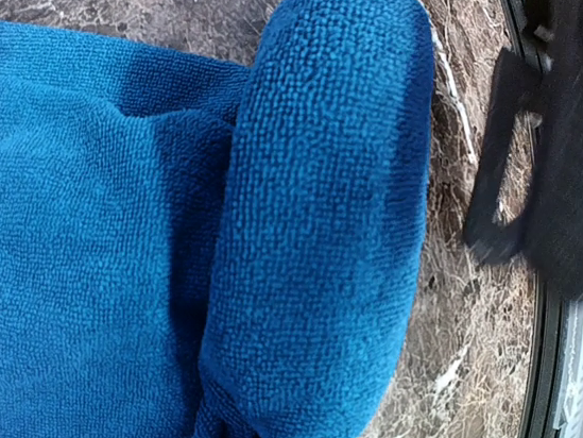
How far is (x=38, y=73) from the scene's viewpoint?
78 millimetres

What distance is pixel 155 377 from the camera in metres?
0.085

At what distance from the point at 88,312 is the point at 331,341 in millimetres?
59

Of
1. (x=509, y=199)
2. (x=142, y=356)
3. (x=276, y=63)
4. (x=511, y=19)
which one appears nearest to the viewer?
(x=276, y=63)

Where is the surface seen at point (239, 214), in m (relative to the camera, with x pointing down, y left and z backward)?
(-0.001, 0.010, -0.066)

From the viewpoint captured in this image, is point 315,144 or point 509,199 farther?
point 509,199

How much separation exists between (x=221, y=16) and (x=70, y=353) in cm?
11.3

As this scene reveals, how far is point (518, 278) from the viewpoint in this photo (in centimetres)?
17.1

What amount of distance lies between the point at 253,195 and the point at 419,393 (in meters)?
0.120

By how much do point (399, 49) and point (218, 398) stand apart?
85 mm

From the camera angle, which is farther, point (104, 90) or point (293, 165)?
point (104, 90)

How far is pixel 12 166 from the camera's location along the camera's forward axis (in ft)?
0.225

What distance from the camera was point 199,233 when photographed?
9.1 cm

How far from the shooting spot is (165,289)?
0.287 feet

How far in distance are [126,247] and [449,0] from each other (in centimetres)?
20.9

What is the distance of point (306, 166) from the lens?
64mm

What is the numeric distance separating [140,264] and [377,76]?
0.068 meters

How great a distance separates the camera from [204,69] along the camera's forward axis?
9.8cm

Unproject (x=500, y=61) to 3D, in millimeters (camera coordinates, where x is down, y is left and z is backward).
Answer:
(-58, -75, -109)

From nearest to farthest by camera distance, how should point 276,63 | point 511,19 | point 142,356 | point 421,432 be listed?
1. point 276,63
2. point 142,356
3. point 421,432
4. point 511,19

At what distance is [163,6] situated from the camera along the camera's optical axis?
103 mm

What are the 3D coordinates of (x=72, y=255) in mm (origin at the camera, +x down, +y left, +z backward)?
(8, 52, -76)

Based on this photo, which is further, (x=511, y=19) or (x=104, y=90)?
(x=511, y=19)
